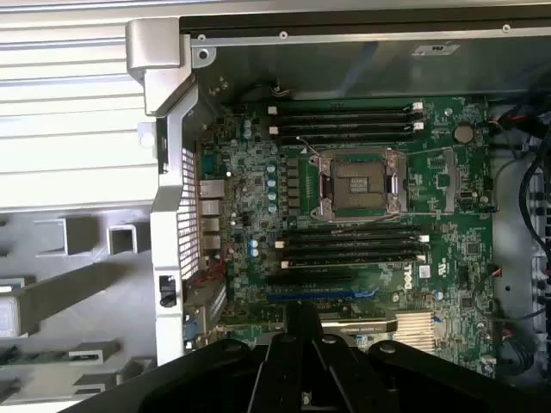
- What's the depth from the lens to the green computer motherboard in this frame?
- 35.9 centimetres.
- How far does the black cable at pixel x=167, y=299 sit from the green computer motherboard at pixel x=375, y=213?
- 23.5 centimetres.
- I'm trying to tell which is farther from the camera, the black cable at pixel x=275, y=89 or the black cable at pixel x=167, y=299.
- The black cable at pixel x=275, y=89.
